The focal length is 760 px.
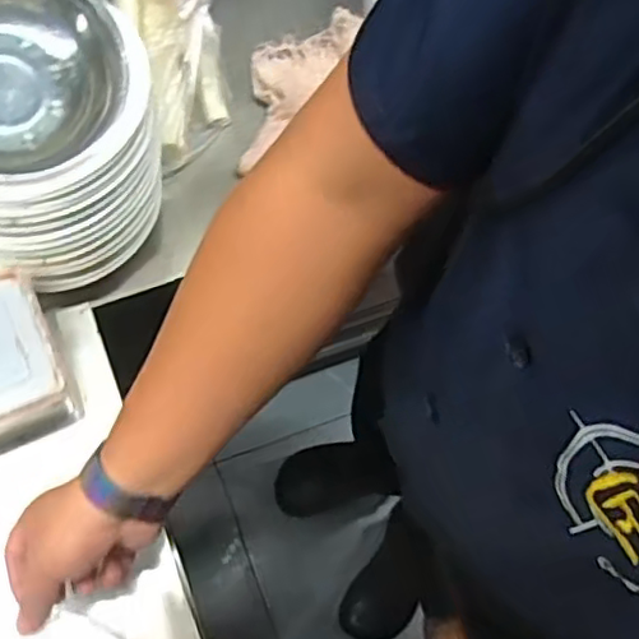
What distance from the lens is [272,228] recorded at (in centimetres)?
40.0

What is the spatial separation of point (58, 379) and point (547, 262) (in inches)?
15.17

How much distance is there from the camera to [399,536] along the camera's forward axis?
4.604 feet

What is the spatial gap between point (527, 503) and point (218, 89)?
551 mm

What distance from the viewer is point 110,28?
1.893ft

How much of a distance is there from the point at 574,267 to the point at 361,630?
1.198 m

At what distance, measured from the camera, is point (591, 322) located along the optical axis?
291 millimetres

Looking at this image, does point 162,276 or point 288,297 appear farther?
point 162,276

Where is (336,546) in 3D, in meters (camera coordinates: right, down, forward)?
(0.022, 0.414, 1.404)

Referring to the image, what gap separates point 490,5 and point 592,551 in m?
0.225

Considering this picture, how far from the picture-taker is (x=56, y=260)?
0.611 m

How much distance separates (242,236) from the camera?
1.327ft

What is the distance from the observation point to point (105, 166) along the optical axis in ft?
1.880

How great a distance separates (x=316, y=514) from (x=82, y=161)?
1.002 m

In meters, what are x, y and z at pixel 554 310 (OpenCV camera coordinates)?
(0.090, -0.004, 0.313)

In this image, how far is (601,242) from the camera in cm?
27.4

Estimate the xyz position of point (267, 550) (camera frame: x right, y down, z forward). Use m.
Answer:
(-0.104, 0.426, 1.405)

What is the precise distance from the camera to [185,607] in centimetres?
61.2

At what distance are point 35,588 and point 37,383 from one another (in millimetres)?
151
